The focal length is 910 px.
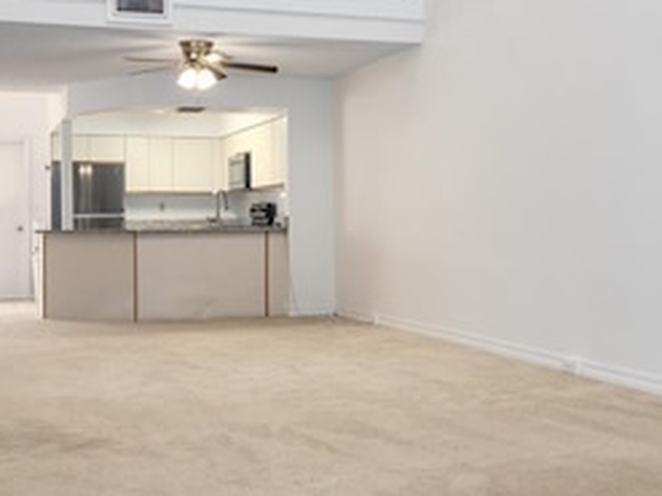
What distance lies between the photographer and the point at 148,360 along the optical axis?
18.9ft

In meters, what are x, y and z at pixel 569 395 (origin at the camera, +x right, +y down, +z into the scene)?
(1.15, 0.71, 4.50)

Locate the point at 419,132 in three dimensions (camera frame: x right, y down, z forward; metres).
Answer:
(0.65, -0.86, 6.76)

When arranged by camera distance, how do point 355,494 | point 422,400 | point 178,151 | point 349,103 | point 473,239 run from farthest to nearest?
point 178,151, point 349,103, point 473,239, point 422,400, point 355,494

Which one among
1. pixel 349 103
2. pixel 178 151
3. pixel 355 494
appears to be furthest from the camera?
pixel 178 151

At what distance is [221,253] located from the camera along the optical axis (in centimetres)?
839

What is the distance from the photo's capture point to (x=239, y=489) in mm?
2982

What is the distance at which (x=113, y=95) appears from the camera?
820 centimetres

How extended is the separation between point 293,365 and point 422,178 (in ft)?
6.45

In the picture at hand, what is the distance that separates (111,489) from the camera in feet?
9.77

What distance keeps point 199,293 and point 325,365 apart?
123 inches

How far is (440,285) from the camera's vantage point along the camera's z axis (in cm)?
655

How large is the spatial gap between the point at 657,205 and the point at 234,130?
21.8 ft

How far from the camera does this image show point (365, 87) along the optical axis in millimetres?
7692

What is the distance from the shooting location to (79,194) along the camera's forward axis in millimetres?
9694

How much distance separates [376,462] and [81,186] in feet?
23.6

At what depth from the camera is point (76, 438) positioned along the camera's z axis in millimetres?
3694

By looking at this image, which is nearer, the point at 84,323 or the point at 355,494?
the point at 355,494

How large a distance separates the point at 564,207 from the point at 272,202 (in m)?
5.04

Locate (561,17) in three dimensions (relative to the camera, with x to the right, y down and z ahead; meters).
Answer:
(1.28, -1.29, 5.09)

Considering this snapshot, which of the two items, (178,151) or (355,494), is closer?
(355,494)

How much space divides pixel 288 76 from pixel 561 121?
3.64 m
